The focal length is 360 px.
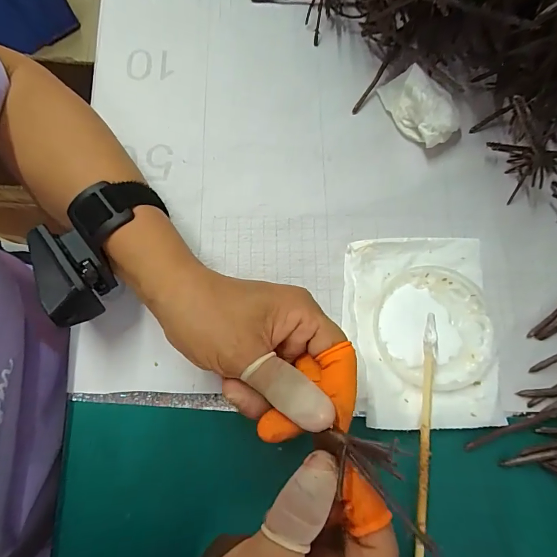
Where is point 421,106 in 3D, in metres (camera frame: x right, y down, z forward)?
(0.113, -0.136, 0.285)

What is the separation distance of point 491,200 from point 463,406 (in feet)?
0.544

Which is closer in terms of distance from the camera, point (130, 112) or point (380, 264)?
point (380, 264)

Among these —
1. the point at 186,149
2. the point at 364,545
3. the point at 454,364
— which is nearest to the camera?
the point at 364,545

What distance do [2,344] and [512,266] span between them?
14.07 inches

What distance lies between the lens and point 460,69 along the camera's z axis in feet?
1.036

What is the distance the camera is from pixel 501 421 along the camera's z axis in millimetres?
254

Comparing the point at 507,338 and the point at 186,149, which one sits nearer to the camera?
the point at 507,338

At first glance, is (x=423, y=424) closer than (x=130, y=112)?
Yes

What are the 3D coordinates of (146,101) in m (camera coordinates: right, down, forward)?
(-0.115, -0.154, 0.316)

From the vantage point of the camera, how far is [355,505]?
0.538 ft

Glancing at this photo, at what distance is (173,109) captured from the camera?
1.032 feet

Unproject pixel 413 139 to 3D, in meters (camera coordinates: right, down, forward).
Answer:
(0.114, -0.118, 0.306)

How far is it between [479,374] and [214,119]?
0.291m

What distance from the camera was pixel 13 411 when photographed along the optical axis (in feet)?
0.751

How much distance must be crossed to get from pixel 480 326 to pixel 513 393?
51 mm

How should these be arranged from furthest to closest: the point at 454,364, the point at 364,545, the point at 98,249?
the point at 454,364 > the point at 98,249 > the point at 364,545

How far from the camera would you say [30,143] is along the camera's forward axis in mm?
231

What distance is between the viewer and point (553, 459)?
0.239m

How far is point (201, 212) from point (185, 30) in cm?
18.6

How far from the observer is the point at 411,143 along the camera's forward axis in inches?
12.00

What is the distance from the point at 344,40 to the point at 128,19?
202mm

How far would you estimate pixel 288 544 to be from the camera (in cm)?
15.2
